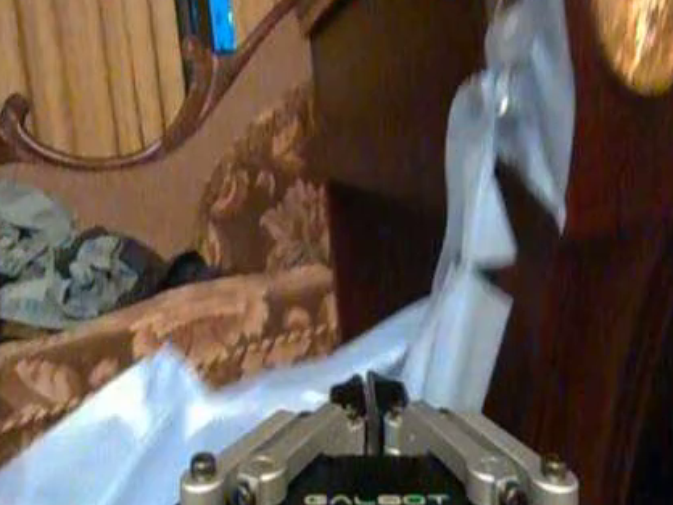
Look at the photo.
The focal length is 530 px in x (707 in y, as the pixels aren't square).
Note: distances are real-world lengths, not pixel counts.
Input: The point at (x=116, y=103) to the point at (x=57, y=303), how far? No need to be exact.
Output: About 1.1 meters.
Input: Depth comparison between the point at (x=57, y=303) and the point at (x=65, y=124): which is farther?
Output: The point at (x=65, y=124).
Input: Which is nearest the camera out of the point at (x=41, y=280) and the point at (x=116, y=103)?
Output: The point at (x=41, y=280).
Input: What is the depth value of the point at (x=163, y=42)? No need to be exact.
Output: About 2.2 meters.
Input: Give the depth of the point at (x=60, y=58) relative to the camera. No need to be exact.
Output: About 2.1 meters.
Input: How far off is the point at (x=61, y=365) from whoever took this picture? No need to be exact.
Output: About 0.9 meters.
Input: how far the point at (x=163, y=42) from the point at (x=41, y=280)
No need to be exact.
Output: About 1.1 meters.
